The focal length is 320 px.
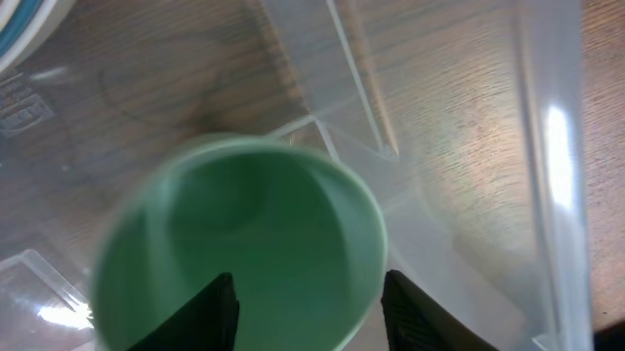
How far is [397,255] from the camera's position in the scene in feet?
0.714

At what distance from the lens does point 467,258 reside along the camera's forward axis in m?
0.229

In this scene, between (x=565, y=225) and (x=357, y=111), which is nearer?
(x=357, y=111)

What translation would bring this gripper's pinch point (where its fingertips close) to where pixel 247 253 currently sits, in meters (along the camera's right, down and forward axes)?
(-0.035, 0.008, 0.075)

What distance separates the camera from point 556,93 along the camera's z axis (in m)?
0.188

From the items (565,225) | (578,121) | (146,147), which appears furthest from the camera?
(565,225)

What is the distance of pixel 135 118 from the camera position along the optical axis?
156mm

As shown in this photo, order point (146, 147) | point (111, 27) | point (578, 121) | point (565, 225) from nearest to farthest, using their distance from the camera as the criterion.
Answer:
point (111, 27) → point (146, 147) → point (578, 121) → point (565, 225)

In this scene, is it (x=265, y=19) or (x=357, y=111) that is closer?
(x=265, y=19)

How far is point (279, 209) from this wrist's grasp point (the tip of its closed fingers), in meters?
0.084

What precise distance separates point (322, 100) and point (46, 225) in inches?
6.44

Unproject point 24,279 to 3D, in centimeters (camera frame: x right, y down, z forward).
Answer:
(-16.5, 5.9, 18.0)

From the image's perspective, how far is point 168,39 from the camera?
14.5 centimetres

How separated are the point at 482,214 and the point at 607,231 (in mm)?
115

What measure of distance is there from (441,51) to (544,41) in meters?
0.061

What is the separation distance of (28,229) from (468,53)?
0.256 m

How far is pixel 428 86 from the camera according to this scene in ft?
0.571

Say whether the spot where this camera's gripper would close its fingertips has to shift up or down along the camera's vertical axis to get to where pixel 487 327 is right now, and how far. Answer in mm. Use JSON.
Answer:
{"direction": "down", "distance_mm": 93}

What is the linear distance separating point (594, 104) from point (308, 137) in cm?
18.0

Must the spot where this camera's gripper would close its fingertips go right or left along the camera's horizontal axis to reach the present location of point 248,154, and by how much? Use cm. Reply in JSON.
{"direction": "left", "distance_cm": 3.3}

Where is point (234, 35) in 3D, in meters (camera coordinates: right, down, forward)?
(-0.038, -0.067, 0.149)

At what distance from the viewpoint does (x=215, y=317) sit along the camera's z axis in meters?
0.075

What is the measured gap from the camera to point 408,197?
0.200 metres

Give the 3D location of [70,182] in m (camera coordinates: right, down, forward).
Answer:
(-0.126, 0.003, 0.163)

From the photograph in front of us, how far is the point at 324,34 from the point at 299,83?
2.6cm

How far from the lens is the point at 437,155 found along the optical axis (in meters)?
0.192

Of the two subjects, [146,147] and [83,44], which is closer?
[83,44]
